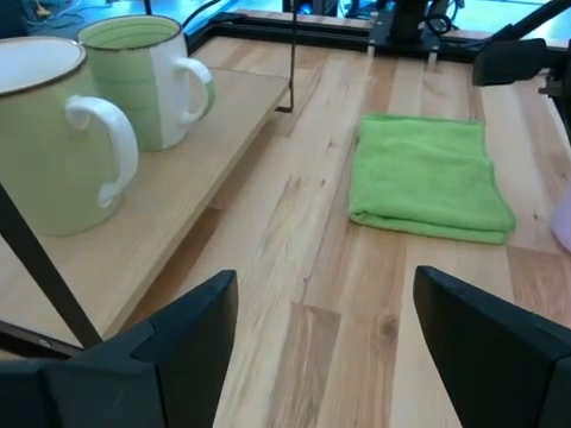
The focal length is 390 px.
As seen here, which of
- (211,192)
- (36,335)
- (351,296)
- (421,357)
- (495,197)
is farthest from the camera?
(495,197)

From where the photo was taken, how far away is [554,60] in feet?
0.91

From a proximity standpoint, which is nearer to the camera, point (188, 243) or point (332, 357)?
point (332, 357)

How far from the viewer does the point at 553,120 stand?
0.53m

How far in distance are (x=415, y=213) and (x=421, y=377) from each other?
15.3cm

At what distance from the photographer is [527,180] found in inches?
16.98

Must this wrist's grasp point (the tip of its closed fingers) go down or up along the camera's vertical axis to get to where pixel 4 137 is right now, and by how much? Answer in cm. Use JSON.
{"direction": "up", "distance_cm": 6.6}

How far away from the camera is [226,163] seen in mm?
371

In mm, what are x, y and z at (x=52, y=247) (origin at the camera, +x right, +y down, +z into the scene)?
(-176, 26, 290)

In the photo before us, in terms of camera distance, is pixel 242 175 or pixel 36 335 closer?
pixel 36 335

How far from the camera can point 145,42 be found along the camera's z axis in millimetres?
351

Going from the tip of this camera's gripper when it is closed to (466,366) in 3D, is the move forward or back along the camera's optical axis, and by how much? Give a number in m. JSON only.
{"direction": "back", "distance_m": 0.030}

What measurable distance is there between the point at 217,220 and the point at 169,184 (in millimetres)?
59

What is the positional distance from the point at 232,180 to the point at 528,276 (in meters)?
0.30

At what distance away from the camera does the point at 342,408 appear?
0.25m

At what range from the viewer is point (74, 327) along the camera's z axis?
0.21 meters

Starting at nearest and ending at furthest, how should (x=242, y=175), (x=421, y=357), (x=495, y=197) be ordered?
(x=421, y=357)
(x=495, y=197)
(x=242, y=175)

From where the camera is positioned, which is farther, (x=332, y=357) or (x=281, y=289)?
(x=281, y=289)

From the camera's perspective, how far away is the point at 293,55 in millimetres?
701

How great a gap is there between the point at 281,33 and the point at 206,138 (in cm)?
43.3

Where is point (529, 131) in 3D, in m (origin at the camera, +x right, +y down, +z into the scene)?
(0.327, -0.111, 0.511)

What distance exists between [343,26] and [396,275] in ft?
1.99

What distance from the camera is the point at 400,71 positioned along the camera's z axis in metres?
0.65

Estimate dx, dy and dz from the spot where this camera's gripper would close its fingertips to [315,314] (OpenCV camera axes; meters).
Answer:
(0.013, 0.059, 0.193)

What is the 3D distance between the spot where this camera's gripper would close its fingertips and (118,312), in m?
0.19

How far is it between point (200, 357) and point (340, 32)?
0.78 metres

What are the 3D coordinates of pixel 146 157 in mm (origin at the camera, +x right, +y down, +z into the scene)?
(-135, -55, 375)
